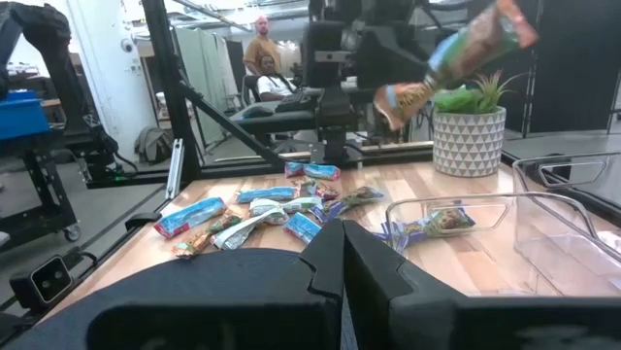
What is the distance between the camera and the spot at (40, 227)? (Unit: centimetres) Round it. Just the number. 214
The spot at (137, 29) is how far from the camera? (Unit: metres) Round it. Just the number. 3.60
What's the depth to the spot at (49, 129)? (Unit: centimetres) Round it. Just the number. 204
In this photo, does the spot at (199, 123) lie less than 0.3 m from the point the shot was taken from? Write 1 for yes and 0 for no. 0
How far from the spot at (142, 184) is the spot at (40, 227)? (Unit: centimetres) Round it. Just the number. 199
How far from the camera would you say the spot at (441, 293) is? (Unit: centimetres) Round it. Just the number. 6
